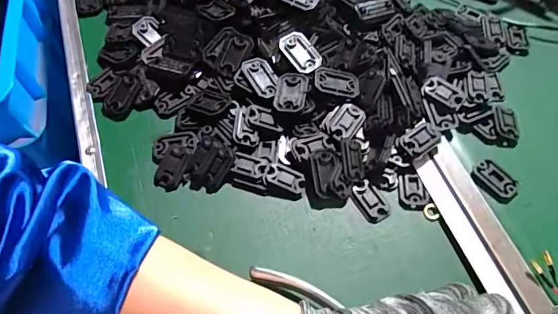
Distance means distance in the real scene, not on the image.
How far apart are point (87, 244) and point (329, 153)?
0.637 feet

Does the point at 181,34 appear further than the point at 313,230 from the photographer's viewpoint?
Yes

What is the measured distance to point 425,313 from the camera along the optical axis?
247 mm

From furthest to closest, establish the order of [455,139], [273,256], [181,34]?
[181,34] > [455,139] > [273,256]

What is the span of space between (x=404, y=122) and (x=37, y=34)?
46.5cm

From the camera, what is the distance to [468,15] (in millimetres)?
452

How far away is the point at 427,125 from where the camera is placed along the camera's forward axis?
0.366 meters

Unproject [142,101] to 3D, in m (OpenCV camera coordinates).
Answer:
(-0.125, -0.051, 0.395)

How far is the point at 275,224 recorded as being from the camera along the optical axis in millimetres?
347

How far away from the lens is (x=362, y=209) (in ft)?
1.153

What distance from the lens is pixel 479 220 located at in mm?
344

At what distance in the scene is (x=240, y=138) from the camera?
36.7 cm

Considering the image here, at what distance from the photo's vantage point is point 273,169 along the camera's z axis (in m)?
0.358

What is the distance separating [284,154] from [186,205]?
94 mm

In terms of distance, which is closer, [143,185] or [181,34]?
[143,185]

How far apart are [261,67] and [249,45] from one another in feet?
0.083

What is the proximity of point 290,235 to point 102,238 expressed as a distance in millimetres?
143

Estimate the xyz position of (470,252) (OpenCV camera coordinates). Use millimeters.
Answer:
(148, 74, 332)

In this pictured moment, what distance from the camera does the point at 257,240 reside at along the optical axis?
1.119 ft

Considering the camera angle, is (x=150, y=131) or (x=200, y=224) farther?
(x=150, y=131)

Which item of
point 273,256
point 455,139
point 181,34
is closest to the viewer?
point 273,256

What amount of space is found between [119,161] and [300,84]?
171 mm

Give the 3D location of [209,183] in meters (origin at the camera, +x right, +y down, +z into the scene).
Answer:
(-0.057, 0.022, 0.357)
